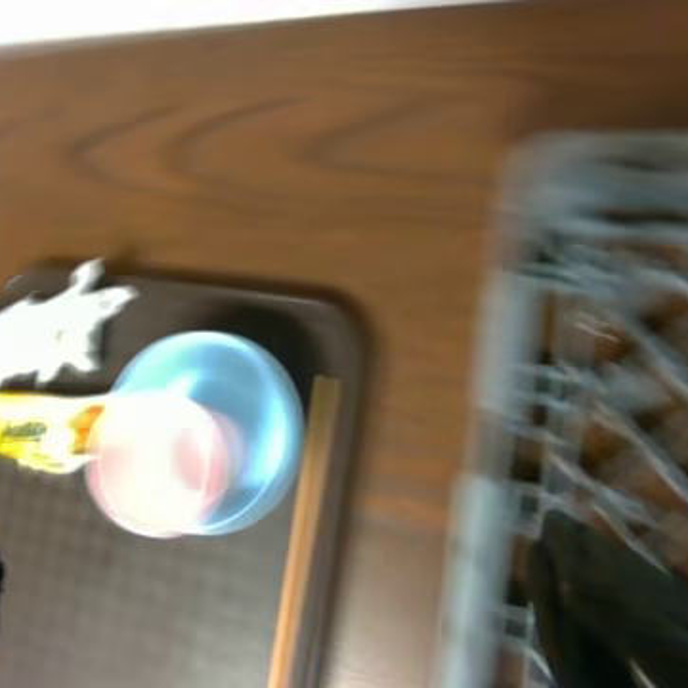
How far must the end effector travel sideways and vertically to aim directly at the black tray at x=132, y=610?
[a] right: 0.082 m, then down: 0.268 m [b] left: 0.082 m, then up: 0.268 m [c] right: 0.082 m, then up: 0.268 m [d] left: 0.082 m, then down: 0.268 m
[d] left: 0.082 m, then down: 0.268 m
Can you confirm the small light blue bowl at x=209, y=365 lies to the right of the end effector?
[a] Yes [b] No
[b] No
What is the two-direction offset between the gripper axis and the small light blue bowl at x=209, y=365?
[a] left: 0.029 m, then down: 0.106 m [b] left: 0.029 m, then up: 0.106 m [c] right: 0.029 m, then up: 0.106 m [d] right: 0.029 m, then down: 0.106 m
[a] left: 0.029 m, then down: 0.106 m
